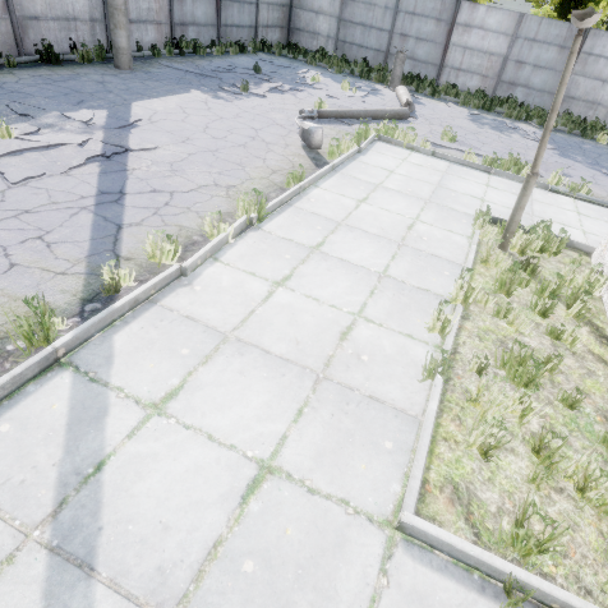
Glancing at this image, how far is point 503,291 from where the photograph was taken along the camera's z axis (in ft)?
17.4

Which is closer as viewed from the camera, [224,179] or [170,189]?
[170,189]

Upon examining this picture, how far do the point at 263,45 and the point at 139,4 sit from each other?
6900mm

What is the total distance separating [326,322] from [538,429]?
7.52 ft

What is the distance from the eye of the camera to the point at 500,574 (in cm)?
266

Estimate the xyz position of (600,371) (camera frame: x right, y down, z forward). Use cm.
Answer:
(337, 76, 437)

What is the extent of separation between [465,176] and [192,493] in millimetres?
8605

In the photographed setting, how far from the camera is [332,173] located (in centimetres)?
797

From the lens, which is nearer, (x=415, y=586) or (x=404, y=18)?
(x=415, y=586)

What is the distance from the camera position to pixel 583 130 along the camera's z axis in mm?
15273

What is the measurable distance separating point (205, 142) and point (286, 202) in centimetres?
287

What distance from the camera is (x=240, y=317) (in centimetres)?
440

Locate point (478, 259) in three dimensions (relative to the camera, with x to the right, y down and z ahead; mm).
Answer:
(2692, -686, 5992)

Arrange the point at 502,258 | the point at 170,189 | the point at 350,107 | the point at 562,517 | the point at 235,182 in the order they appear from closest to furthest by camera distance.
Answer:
the point at 562,517 → the point at 502,258 → the point at 170,189 → the point at 235,182 → the point at 350,107

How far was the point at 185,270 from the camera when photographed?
4.74 m

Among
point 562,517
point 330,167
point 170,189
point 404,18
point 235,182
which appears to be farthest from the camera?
point 404,18

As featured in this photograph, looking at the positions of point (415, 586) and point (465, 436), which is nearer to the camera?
point (415, 586)

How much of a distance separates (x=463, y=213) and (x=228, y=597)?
22.1 feet

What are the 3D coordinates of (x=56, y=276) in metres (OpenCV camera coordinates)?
(-2.55, -0.31, 4.57)

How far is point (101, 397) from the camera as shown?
3.49 metres

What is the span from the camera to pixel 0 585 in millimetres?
2533

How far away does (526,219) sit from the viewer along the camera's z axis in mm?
7508

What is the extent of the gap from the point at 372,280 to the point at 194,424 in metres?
2.81
